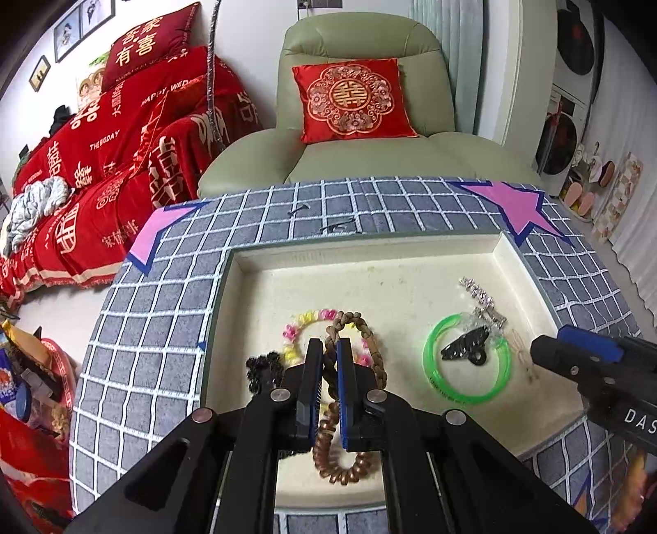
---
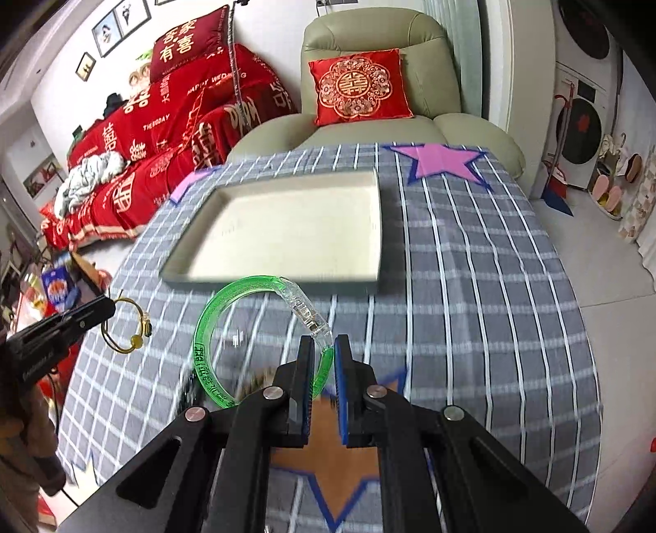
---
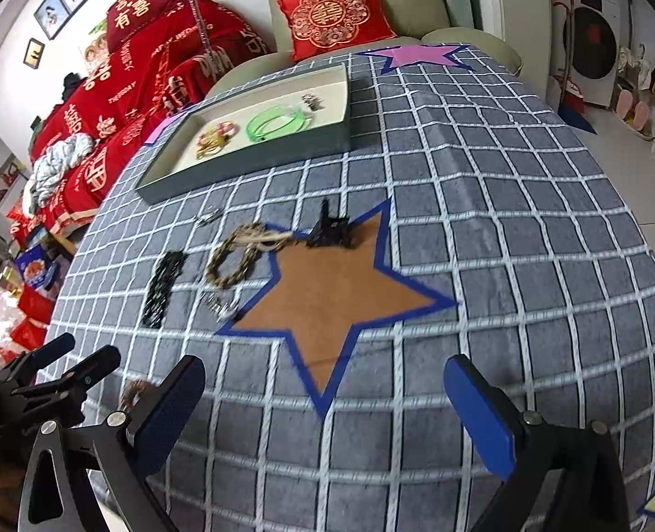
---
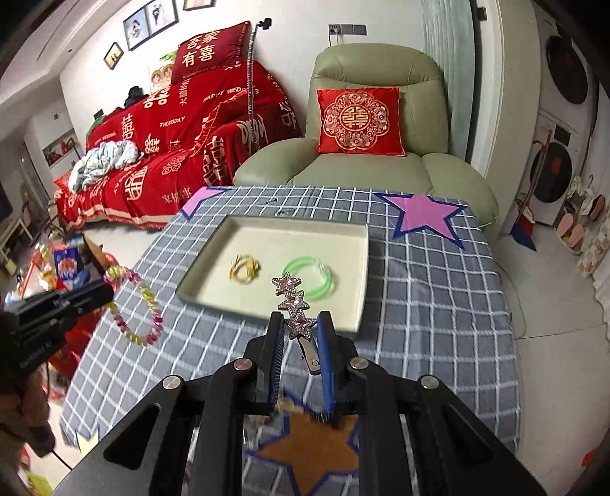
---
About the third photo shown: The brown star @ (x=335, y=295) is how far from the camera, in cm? Estimated at 19 cm.
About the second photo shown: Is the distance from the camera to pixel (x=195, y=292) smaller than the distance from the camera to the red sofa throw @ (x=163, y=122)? Yes.
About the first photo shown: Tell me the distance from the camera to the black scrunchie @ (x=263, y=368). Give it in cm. Roughly 18 cm from the viewpoint.
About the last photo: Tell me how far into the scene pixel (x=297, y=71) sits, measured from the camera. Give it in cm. 128 cm or so.
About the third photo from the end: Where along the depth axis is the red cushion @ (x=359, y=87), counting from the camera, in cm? Estimated at 84 cm.
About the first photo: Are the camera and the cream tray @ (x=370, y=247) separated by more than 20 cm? Yes.
